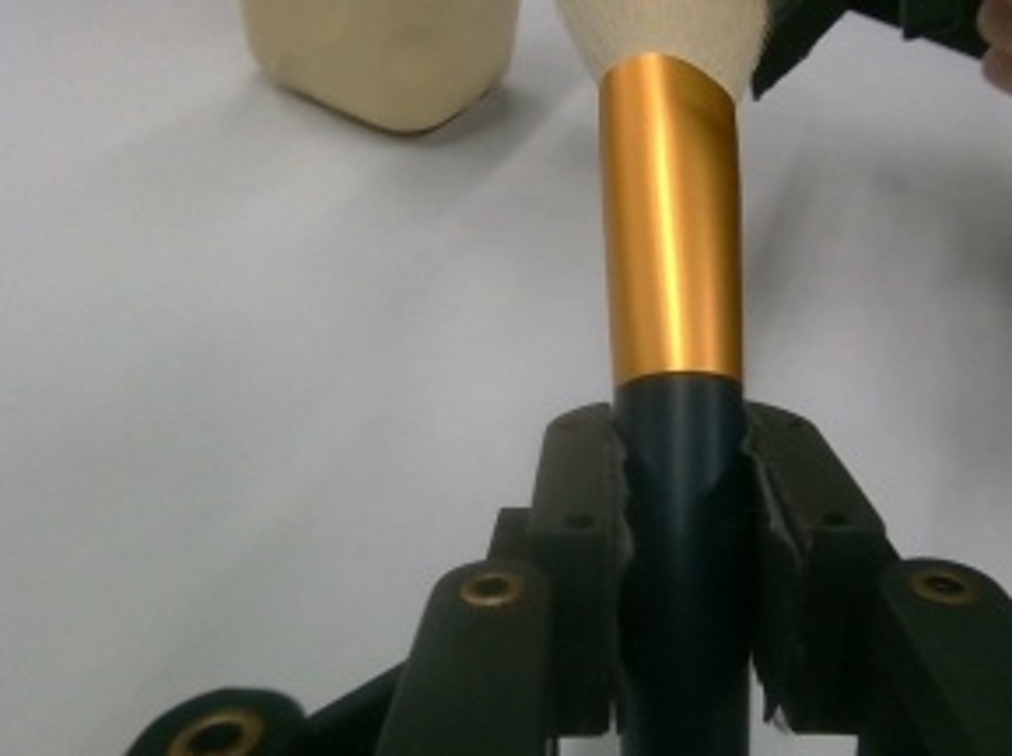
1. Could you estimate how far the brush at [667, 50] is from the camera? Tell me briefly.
Around 9.1 cm.
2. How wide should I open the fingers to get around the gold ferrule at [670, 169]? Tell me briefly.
Approximately 1.5 cm.
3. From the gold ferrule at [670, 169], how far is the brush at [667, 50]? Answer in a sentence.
It comes to 1.7 cm.
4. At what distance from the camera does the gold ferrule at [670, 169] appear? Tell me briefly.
Around 8.6 cm.
